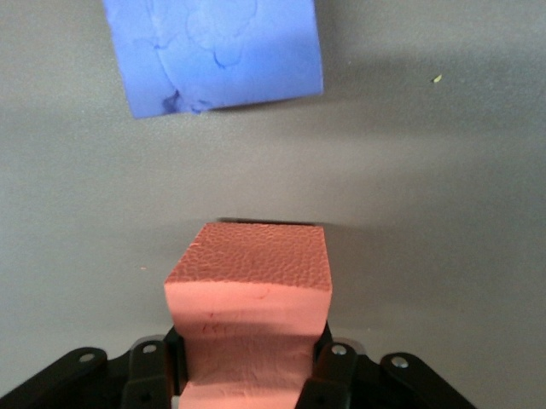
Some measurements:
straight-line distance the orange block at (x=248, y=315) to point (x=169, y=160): 9.3 cm
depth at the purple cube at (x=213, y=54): 9.6 cm
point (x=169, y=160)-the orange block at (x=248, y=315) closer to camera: the orange block at (x=248, y=315)
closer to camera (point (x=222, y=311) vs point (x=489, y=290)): point (x=222, y=311)
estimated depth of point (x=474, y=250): 16.8 cm
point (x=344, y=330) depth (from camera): 19.3 cm
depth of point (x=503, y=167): 15.2 cm
